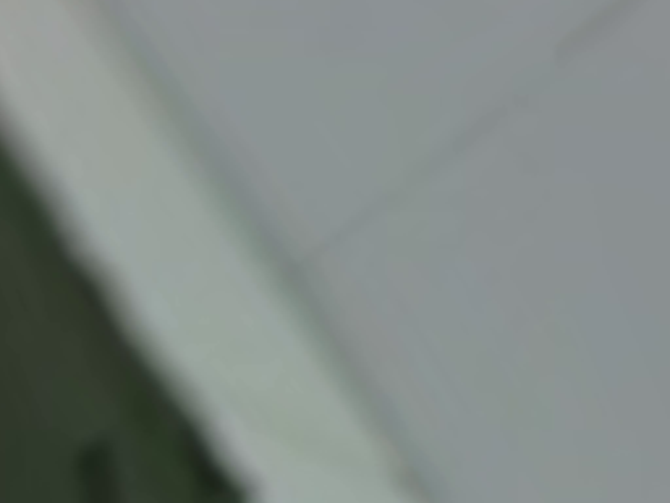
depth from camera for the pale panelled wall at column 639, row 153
Roughly 39.9 inches from the viewpoint.
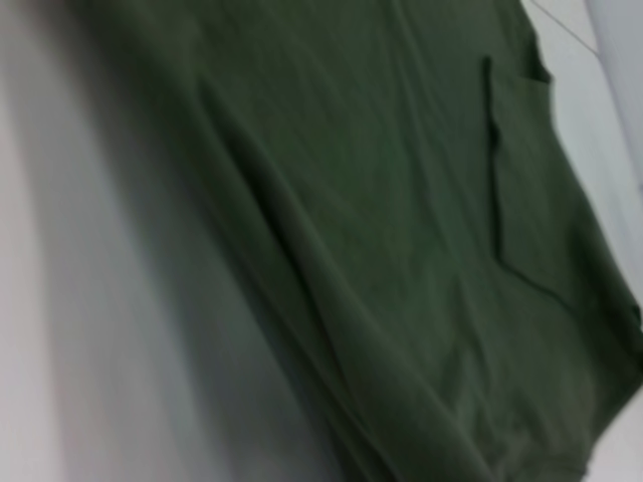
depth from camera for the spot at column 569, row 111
Roughly 25.4 inches from the viewpoint.
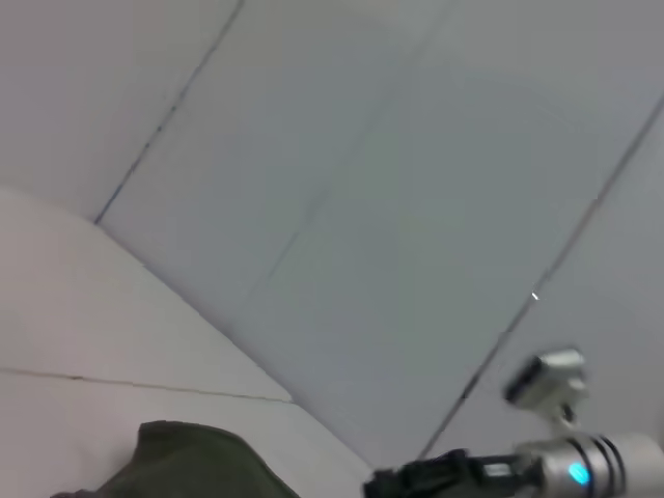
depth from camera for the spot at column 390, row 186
Roughly 40.0 inches from the viewpoint.
